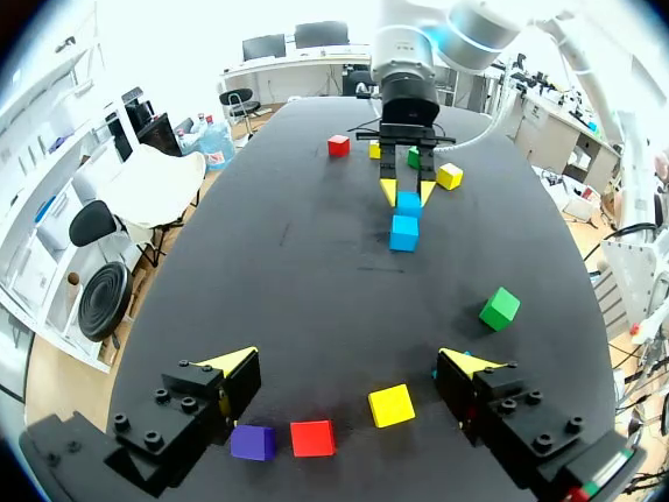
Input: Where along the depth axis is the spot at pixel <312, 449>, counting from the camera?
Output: 0.141 m.
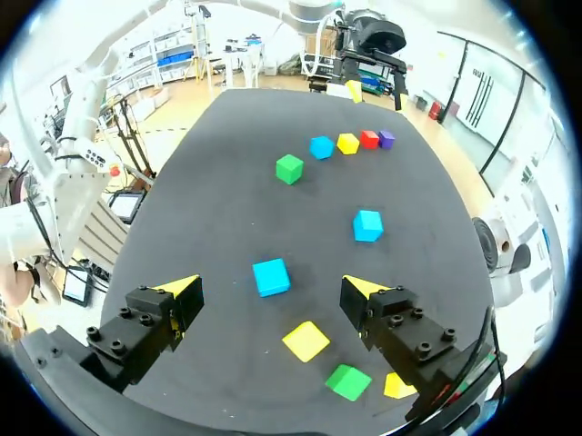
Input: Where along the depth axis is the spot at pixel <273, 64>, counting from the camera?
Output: 3.125 m.
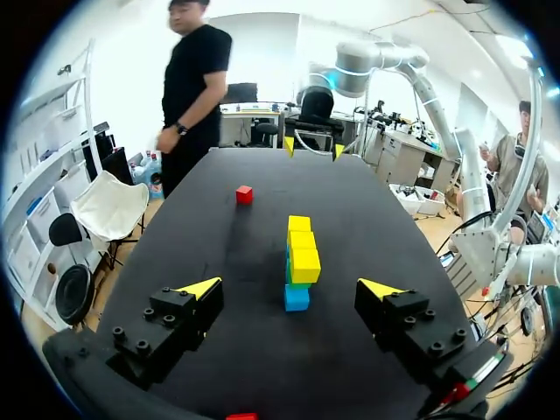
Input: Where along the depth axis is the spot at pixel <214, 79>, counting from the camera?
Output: 0.530 m.
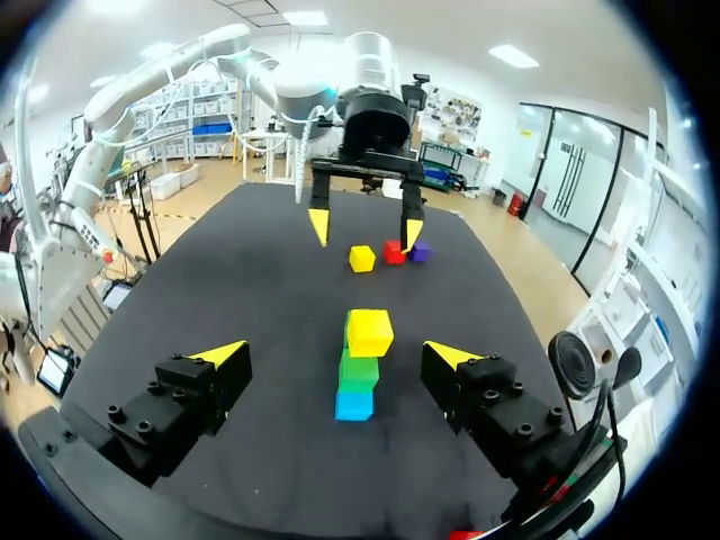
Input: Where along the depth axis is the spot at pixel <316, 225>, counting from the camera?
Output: 0.246 m.
